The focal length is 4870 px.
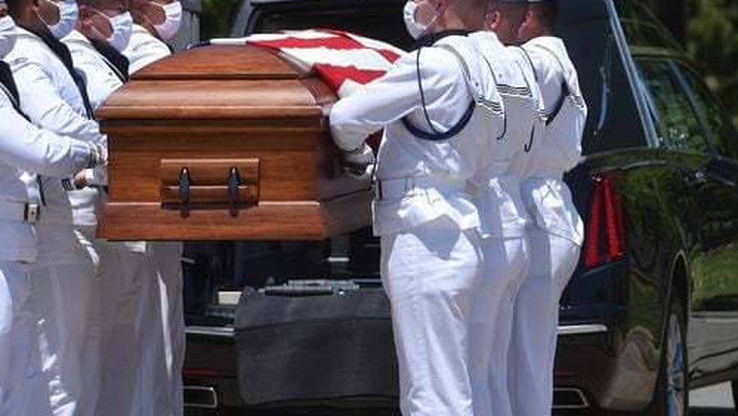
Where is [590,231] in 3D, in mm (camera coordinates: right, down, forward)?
(895, 95, 19641)

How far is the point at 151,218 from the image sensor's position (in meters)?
16.1

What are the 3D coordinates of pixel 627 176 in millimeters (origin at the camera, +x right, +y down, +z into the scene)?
(1068, -128, 20080)

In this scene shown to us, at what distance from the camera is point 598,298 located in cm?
1953

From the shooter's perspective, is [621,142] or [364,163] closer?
[364,163]

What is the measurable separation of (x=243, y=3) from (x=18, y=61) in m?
5.01

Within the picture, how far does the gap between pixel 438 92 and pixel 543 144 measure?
2.21 meters

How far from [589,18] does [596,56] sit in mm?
188

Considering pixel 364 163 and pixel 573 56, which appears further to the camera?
pixel 573 56

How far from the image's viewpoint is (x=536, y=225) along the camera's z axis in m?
17.7

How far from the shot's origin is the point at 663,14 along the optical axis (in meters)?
64.3

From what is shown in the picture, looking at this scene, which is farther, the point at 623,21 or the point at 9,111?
the point at 623,21

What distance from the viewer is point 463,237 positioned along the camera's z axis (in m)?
15.5

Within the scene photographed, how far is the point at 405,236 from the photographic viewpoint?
1552 cm

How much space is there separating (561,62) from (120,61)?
1.62m

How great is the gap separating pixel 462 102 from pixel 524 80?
1.20 metres

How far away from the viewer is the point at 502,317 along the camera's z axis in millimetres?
16717

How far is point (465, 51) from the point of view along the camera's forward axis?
15597mm

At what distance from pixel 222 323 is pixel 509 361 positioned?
8.10ft

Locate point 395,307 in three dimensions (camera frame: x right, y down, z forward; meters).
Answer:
(0.09, 0.32, 15.65)

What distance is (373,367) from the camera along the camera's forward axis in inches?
685
